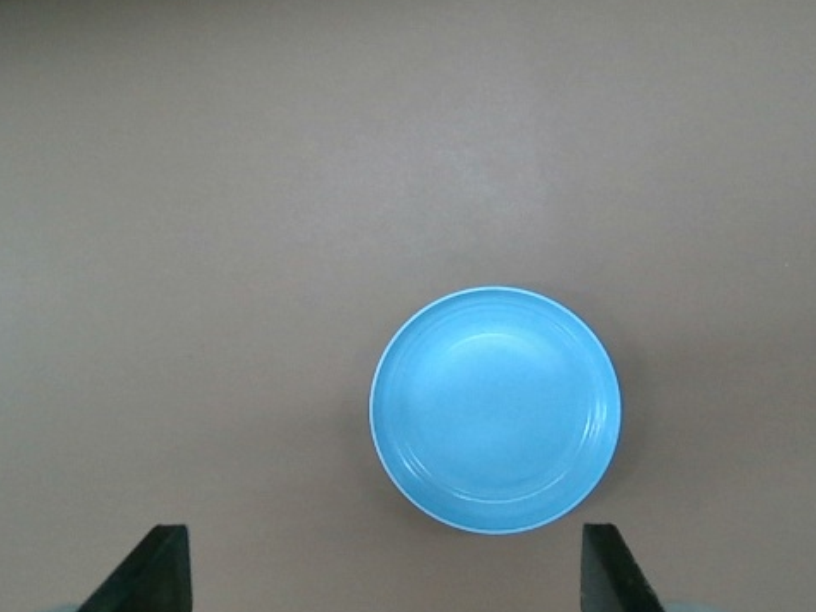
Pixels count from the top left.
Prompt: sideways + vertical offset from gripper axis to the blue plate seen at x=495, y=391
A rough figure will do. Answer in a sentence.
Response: You'd move 6 cm to the right and 5 cm down.

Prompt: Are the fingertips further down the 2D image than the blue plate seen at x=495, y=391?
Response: Yes.

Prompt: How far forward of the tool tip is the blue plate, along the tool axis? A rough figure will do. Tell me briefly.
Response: Still 38 cm.

